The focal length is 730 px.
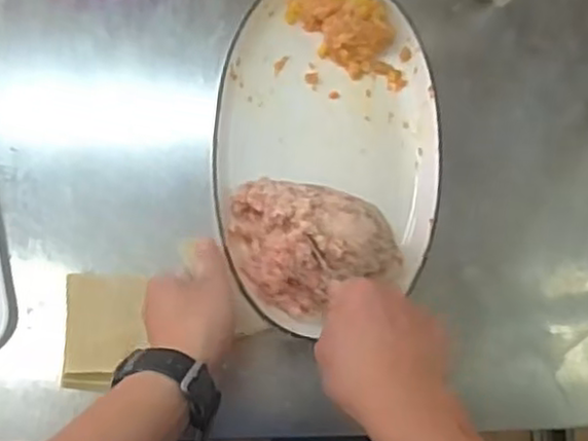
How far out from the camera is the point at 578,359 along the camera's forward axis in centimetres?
68.2

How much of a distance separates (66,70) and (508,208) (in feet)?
1.371

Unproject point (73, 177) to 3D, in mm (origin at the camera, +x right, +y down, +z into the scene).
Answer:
(-191, -36, 631)

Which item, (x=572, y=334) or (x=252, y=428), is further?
(x=572, y=334)

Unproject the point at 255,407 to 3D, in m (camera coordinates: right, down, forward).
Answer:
(-0.034, 0.164, 0.624)

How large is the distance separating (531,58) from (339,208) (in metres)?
0.264

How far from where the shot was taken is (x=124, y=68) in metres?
0.653

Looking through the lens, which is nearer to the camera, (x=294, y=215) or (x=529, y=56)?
(x=294, y=215)

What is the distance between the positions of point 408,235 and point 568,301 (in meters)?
0.182

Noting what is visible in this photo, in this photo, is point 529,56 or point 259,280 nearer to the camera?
point 259,280

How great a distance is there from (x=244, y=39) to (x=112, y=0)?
0.125 metres

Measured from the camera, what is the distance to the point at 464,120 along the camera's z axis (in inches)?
26.42

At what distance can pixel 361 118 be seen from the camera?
2.171ft

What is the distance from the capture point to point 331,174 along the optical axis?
653 millimetres

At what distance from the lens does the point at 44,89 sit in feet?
2.090

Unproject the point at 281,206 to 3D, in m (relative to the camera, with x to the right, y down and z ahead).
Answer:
(-0.010, -0.010, 0.588)

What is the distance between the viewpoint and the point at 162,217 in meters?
0.639

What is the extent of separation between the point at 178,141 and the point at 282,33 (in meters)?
0.132

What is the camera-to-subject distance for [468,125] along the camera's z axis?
2.204 ft

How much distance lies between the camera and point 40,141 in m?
0.630

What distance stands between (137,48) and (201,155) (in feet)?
0.369
